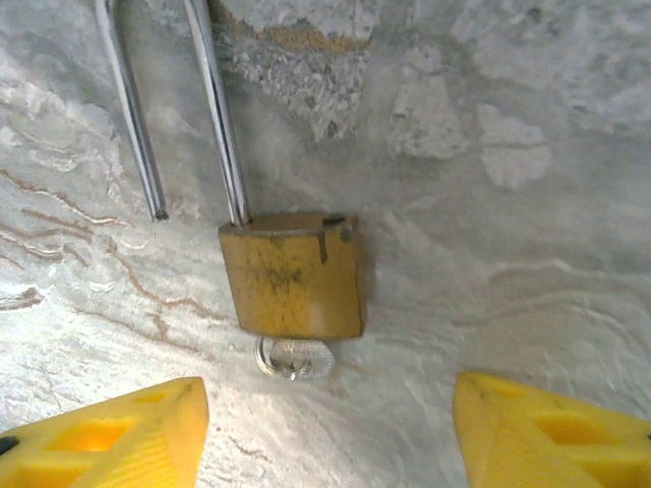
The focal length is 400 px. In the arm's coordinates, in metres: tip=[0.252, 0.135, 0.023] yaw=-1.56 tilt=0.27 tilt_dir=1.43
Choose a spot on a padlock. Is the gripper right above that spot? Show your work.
Padlock: at (295, 264)
Going straight down, the gripper lands at: (343, 361)
Gap right in the picture ≈ -0.007 m
Gap up in the picture ≈ 0.034 m
Picture right, in the arm's axes = (cos(yaw), sin(yaw)) = (cos(-1.56), sin(-1.56)) = (0.011, -1.000)
Picture up, in the arm's axes = (-sin(yaw), cos(yaw)) = (1.000, 0.011)
Move = gap right * picture right + gap up * picture up = -0.007 * (0.011, -1.000) + 0.034 * (1.000, 0.011) = (0.034, 0.007) m
Goal = tip + move = (0.252, 0.135) + (0.034, 0.007) = (0.286, 0.142) m
Length of the move = sqrt(0.034^2 + 0.007^2) = 0.035 m
Lined up (within 0.02 m)? 0.035 >= 0.02, so no
